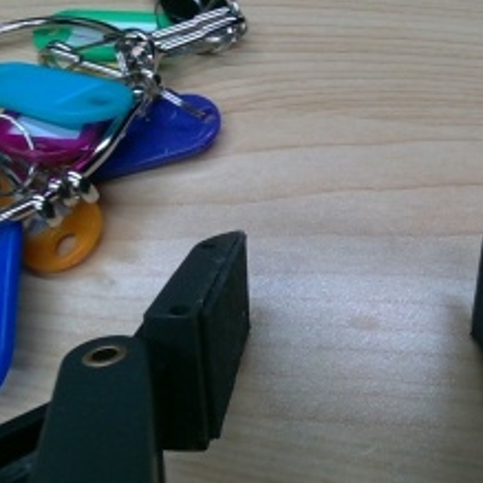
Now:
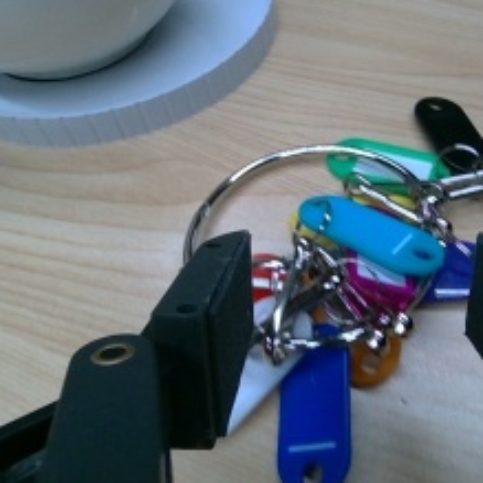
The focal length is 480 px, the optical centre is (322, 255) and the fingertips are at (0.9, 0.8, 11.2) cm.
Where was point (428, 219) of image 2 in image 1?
[131, 72]
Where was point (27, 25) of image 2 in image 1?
out of view
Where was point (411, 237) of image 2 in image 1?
[92, 87]
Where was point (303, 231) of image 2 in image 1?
out of view
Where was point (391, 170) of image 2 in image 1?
[96, 33]
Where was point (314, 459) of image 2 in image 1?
out of view
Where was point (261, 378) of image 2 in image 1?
out of view
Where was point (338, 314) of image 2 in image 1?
out of view
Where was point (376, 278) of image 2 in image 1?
[30, 135]
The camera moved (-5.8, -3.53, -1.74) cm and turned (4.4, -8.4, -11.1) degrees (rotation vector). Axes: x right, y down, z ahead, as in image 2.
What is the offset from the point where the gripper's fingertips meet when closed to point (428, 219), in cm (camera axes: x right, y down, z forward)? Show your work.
Match in image 1: (131, 72)
Lens distortion: small
Without the rotation = (131, 72) rotated by (-4.4, 8.4, 11.1) degrees = (244, 95)
Disparity in x = 244 - 428 = -184 px
Pixels from centre = 244 - 322 = -78 px
Depth = (focal length · move right - pixels from centre · move ahead) / disparity = (480 · (-5.8) - (-78) · (-1.74)) / (-184) = (-2784 - 135.72) / (-184) = -2919.72 / (-184) = 15.9 cm
Right of the camera = (x - centre x) · depth / focal length = (428 - 322) · 15.9 / 480 = 3.5 cm
Down from the camera = (y - centre y) · depth / focal length = (219 - 255) · 15.9 / 480 = -1.2 cm
From the fingertips = (right, down, depth) - fingertips = (3.5, -1.2, 15.9) - (0.9, 0.8, 11.2) = (2.6, -2.0, 4.7) cm
Is that point where the fingertips would close? no
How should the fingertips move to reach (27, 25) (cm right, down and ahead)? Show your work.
Match in image 1: out of view, so can't triangulate
Depth ≈ 15.8 cm
Right of the camera ≈ -9.8 cm
Down from the camera ≈ -7.7 cm
From the fingertips = (right, down, depth) - fingertips = (-9.8, -7.7, 15.8) - (0.9, 0.8, 11.2) = (-10.7, -8.5, 4.6) cm
Is that point where the fingertips would close? no
